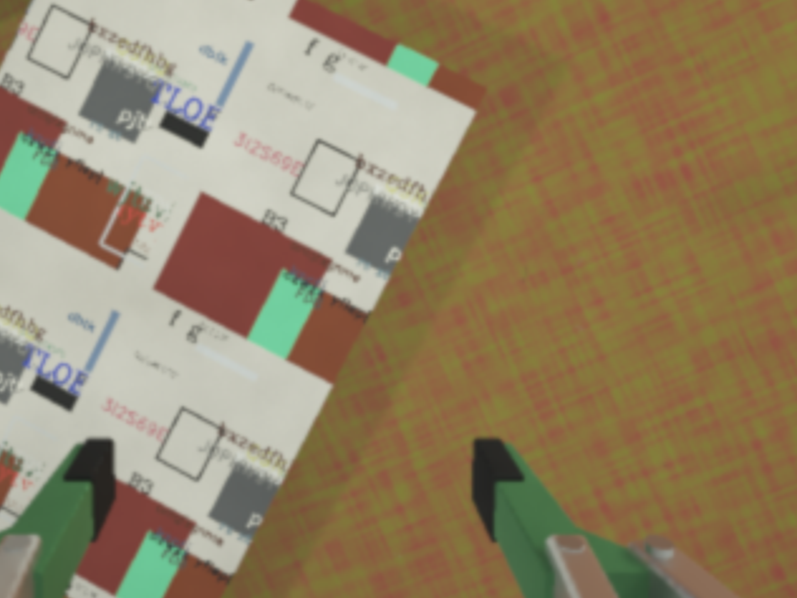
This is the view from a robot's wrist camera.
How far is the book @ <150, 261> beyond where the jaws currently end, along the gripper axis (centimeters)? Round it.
11 centimeters or so.

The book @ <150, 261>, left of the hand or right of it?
The book @ <150, 261>? left.

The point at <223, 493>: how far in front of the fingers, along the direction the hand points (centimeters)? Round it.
Approx. 10 centimeters.

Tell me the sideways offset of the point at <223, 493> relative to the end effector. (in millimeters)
Best guess: 26 millimeters to the left.

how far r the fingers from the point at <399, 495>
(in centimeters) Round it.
Looks like 14 centimeters.

